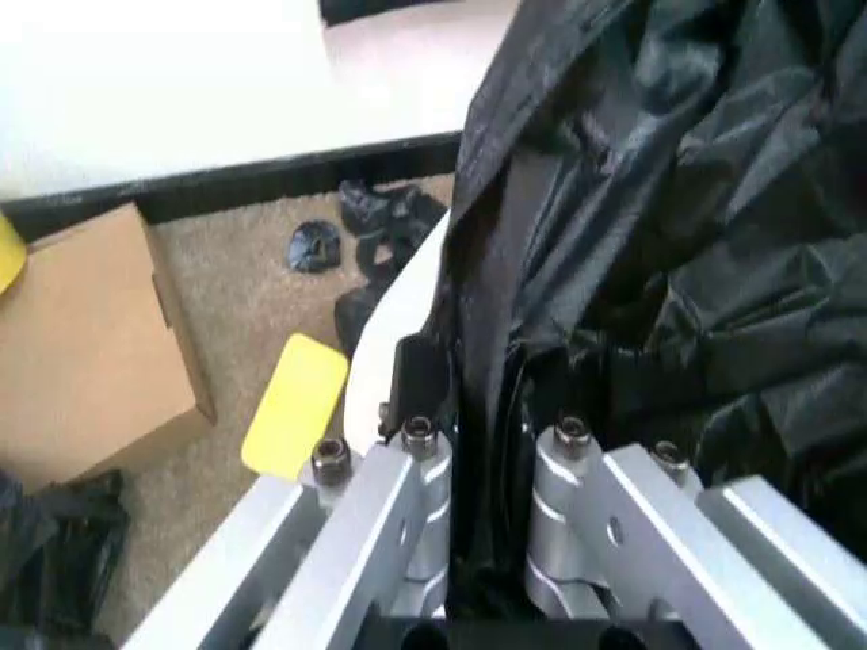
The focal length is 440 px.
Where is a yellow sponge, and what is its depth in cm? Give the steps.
Position in the image: (302, 393)
Endpoints: (263, 396), (327, 424)
Size in the image = √((327 − 263)² + (424 − 396)²) = 70 px
True size ≈ 6.7 cm
Distance from the camera = focal length × true size ÷ size in the image = 440 × 6.7 ÷ 70 = 42.1 cm
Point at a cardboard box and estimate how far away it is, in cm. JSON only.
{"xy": [103, 392], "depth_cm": 38.6}
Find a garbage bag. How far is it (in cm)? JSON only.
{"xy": [37, 568], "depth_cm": 30.8}
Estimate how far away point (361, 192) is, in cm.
53.9
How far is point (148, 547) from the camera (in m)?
0.40
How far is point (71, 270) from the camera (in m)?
0.41
